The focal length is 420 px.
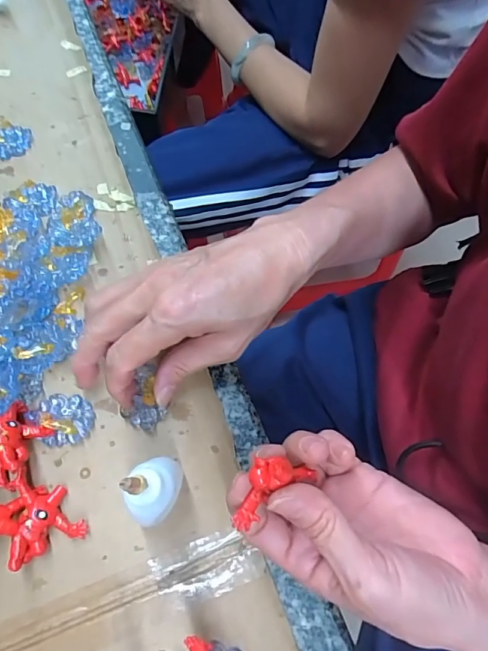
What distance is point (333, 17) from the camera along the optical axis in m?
0.406

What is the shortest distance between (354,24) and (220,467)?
40.6 cm

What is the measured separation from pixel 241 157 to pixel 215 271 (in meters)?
0.340

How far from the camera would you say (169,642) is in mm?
217

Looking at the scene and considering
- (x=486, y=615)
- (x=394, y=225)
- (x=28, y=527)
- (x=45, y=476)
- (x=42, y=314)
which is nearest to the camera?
(x=486, y=615)

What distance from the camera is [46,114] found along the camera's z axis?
1.143ft

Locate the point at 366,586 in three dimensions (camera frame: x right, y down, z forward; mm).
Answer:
(51, 109, 178)

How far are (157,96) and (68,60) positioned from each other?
0.910 feet

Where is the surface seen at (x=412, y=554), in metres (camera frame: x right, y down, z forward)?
(0.075, 0.102, 0.191)

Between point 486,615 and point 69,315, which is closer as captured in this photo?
point 486,615

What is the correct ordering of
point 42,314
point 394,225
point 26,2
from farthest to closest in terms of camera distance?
1. point 26,2
2. point 394,225
3. point 42,314

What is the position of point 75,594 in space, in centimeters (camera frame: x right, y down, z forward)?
(-9.0, 14.4, 22.3)

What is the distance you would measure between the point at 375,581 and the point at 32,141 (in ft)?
1.236

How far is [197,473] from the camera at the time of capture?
25.1 cm

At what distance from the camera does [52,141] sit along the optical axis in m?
0.340

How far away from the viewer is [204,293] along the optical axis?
0.718 feet

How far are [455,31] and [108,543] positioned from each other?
1.944 ft

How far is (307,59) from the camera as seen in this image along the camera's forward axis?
2.219ft

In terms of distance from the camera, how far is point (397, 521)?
0.216m

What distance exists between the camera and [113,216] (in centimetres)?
31.9

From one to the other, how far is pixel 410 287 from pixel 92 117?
0.318m

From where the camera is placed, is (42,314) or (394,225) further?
(394,225)

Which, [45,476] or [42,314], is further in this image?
[42,314]
